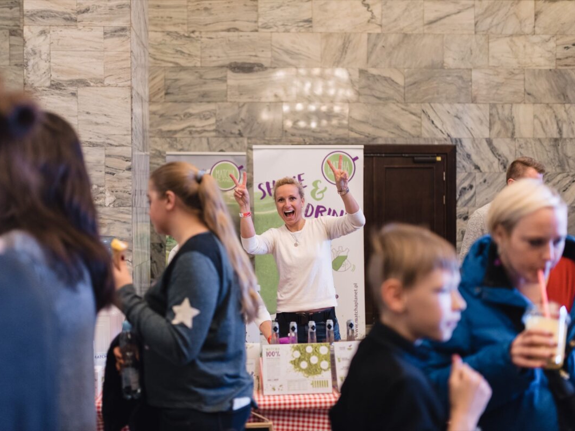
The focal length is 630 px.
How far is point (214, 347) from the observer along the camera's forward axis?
1886 millimetres

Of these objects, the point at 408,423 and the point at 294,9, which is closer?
the point at 408,423

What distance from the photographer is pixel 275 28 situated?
707cm

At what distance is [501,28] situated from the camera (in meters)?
7.26

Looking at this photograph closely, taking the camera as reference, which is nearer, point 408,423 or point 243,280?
point 408,423

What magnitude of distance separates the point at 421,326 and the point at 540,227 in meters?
0.44

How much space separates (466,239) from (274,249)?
1359mm

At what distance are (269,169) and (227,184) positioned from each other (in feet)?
1.59

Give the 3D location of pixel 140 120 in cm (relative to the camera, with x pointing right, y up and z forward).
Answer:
(-127, 82, 541)

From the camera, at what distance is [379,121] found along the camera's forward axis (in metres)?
7.11

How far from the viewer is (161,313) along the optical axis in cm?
190

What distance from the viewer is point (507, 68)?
23.7 feet

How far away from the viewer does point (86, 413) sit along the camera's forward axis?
1.17 m

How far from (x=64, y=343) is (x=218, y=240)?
0.91 metres

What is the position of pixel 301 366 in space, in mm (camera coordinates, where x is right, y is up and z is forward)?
(68, -723, 3023)

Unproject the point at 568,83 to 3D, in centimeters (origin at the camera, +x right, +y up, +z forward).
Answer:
(321, 151, 728)

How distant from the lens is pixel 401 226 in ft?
4.97

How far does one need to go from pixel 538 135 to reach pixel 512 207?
6.16m

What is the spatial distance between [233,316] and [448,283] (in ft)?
2.49

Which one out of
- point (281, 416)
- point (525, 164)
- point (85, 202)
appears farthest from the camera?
point (525, 164)

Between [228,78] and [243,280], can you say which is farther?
[228,78]

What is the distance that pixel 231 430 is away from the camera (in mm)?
1899

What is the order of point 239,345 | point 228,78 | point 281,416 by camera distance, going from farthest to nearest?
point 228,78 → point 281,416 → point 239,345
